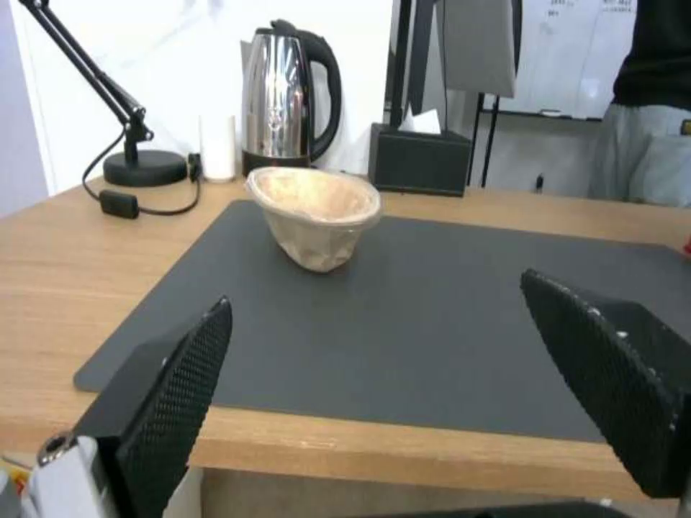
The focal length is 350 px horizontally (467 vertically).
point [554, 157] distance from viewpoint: 108.5 in.
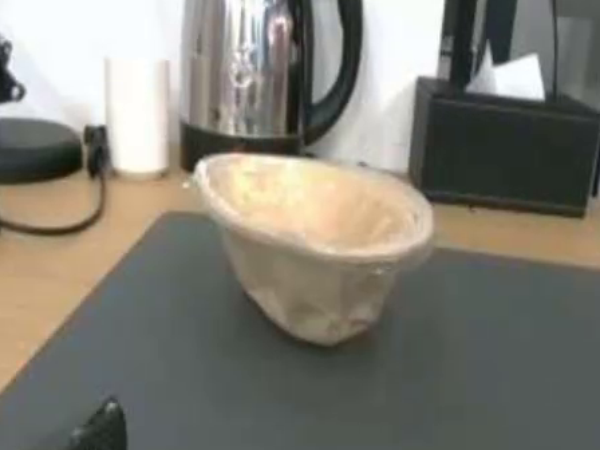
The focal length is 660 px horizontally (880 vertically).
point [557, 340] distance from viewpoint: 17.8 in.
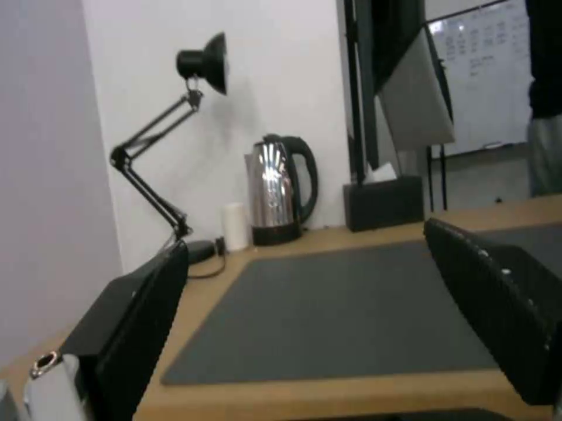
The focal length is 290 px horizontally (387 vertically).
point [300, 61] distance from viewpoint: 33.4 in.
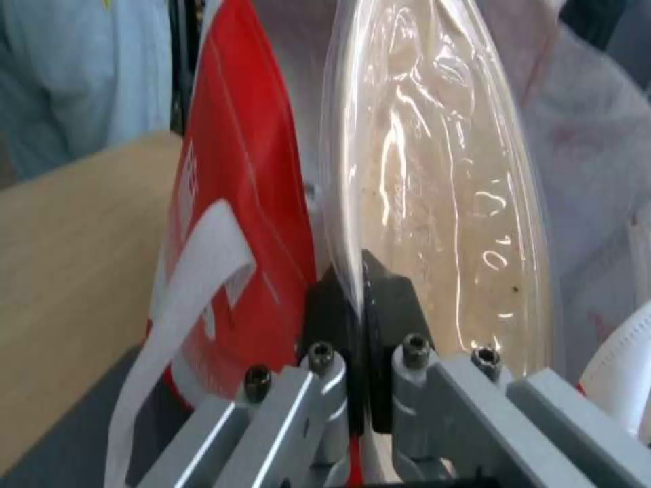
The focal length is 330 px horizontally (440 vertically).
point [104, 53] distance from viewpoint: 26.0 in.
